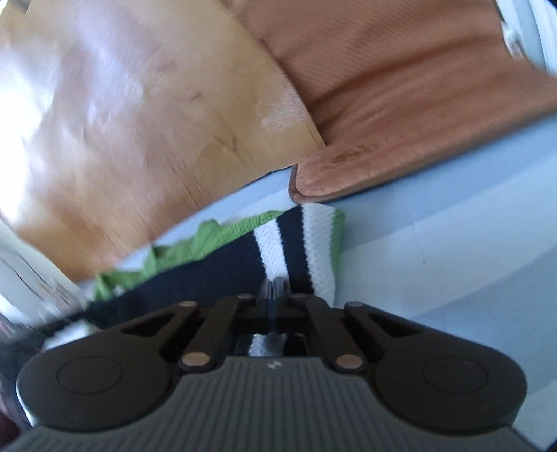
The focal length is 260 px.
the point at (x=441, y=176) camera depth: 14.2 centimeters
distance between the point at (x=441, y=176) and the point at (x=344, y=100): 14.4 centimeters
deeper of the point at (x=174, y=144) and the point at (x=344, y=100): the point at (x=174, y=144)
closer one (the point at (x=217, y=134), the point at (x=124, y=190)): the point at (x=217, y=134)
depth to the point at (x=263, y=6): 19.0 centimeters
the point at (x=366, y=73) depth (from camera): 22.0 centimeters
